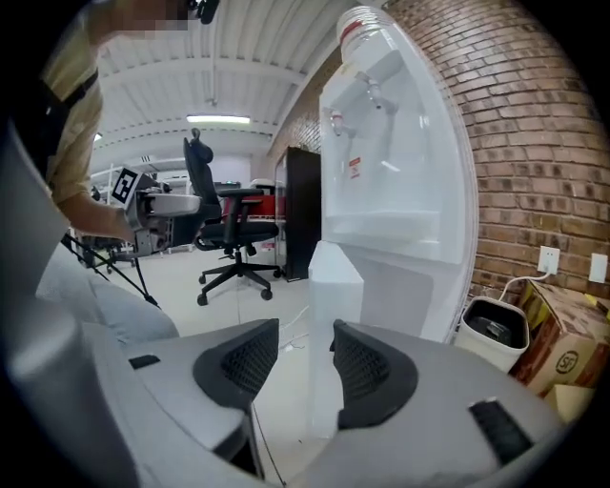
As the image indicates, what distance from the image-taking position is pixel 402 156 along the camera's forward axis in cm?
17.3

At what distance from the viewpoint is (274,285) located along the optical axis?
1.030 meters

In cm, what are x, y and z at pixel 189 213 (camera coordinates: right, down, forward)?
(-16.6, -4.8, 16.7)

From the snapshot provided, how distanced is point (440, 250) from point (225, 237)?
2.722 ft

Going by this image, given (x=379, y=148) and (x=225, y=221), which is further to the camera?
(x=225, y=221)

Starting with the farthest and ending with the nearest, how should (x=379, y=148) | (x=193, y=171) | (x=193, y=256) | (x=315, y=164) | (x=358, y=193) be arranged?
(x=193, y=256), (x=315, y=164), (x=193, y=171), (x=358, y=193), (x=379, y=148)

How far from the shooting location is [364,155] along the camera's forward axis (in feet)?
0.795

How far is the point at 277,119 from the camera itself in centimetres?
257.6

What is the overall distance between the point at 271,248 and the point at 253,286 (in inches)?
23.56

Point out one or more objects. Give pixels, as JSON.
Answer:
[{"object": "small bin", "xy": [491, 328]}]

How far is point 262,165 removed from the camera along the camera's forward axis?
381.4 cm

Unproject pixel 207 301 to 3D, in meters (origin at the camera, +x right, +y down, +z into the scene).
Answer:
(-0.585, 0.315, 0.717)

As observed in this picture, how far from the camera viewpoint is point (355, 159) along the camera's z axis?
267mm

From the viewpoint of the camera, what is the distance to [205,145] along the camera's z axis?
0.842m

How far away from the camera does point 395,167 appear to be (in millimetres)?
190

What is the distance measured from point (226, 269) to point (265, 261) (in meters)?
0.530

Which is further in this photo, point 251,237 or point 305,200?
point 305,200

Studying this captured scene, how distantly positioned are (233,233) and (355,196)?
0.665 meters
